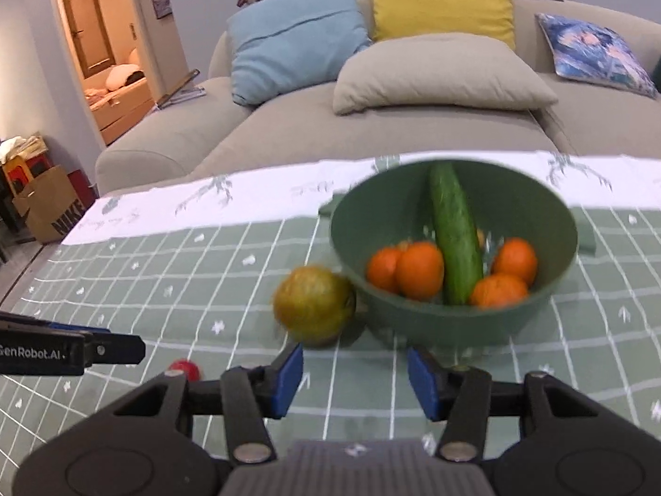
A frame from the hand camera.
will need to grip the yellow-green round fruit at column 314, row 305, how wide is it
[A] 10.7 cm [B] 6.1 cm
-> [B] 6.1 cm
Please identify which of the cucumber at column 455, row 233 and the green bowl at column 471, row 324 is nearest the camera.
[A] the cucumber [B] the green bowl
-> [B] the green bowl
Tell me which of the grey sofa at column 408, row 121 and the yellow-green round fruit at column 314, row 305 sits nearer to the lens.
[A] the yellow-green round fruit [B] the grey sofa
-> [A] the yellow-green round fruit
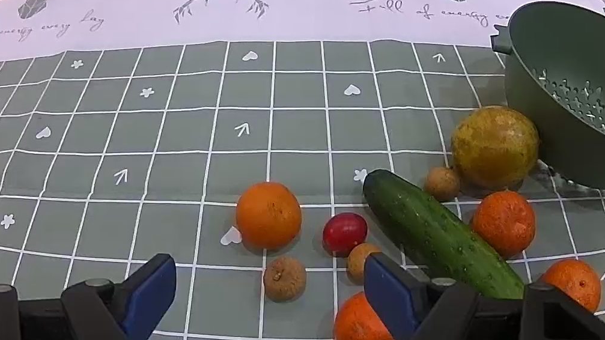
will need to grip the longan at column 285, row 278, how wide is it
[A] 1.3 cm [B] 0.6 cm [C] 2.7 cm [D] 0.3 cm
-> [C] 2.7 cm
